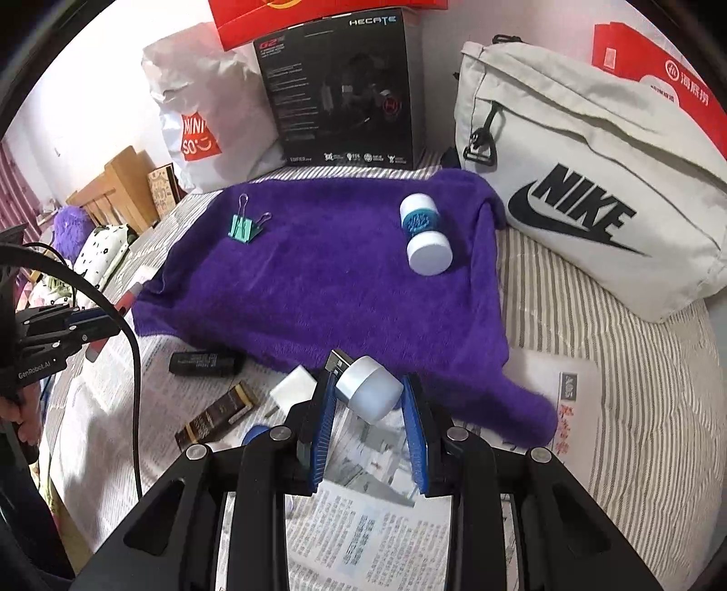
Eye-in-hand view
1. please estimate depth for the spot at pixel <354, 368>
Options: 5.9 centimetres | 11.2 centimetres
11.2 centimetres
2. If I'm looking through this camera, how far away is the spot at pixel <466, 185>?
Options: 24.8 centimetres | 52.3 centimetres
24.8 centimetres
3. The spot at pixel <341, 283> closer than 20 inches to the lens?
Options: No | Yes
Yes
